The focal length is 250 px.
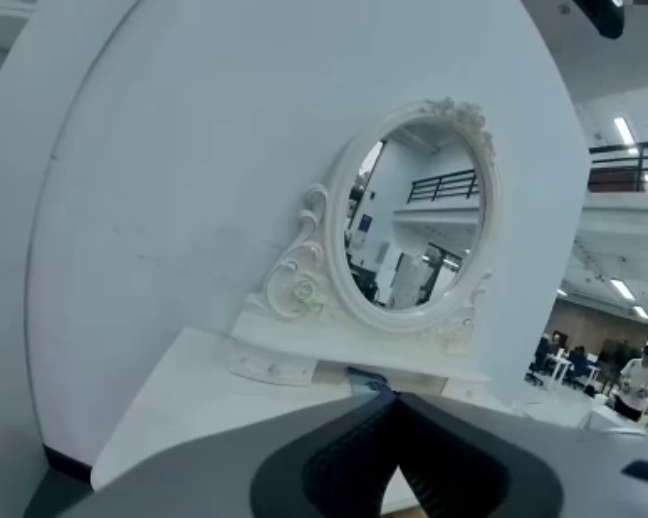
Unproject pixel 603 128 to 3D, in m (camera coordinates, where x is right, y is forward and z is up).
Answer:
(5.084, 2.658, 2.721)

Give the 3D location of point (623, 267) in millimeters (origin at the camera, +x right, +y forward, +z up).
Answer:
(4726, 2270, -85)

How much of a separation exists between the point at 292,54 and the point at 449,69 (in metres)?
0.46

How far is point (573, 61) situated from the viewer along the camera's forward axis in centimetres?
236.0

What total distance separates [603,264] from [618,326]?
2.25 m

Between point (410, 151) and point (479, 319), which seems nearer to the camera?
point (410, 151)

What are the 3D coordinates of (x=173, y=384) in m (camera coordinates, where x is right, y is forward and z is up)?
(-0.269, 0.407, -0.208)

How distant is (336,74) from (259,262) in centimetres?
50.9

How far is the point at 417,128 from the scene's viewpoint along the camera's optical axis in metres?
0.62

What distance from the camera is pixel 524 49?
0.65 metres

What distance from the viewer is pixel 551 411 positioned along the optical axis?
8.342 feet

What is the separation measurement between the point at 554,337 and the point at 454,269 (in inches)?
228.24

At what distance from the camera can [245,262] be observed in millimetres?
623

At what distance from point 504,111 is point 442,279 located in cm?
64.5

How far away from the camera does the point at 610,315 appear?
10.651 ft

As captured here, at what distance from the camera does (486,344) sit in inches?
30.52

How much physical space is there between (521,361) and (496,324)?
0.34 metres

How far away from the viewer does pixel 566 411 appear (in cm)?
253.6

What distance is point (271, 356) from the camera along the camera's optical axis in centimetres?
49.1

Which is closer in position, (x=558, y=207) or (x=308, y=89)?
(x=308, y=89)

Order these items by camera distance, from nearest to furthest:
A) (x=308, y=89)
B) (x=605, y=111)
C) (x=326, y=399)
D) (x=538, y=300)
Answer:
(x=326, y=399) < (x=308, y=89) < (x=538, y=300) < (x=605, y=111)

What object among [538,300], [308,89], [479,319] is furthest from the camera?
[538,300]

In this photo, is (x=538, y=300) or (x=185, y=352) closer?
(x=185, y=352)
